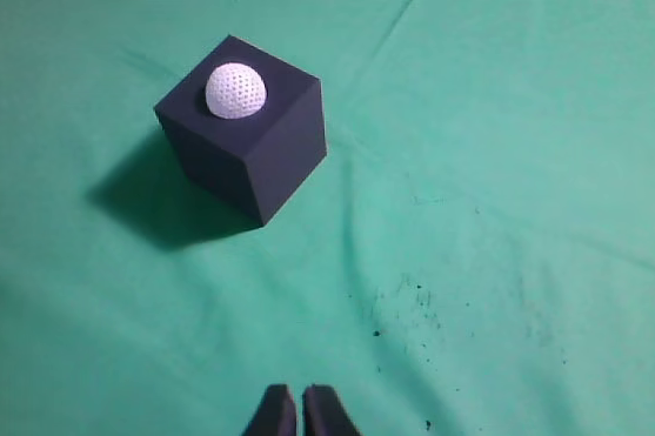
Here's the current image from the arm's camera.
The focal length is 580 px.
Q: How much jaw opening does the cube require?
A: 4.4 inches.
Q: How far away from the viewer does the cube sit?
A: 14.3 inches.
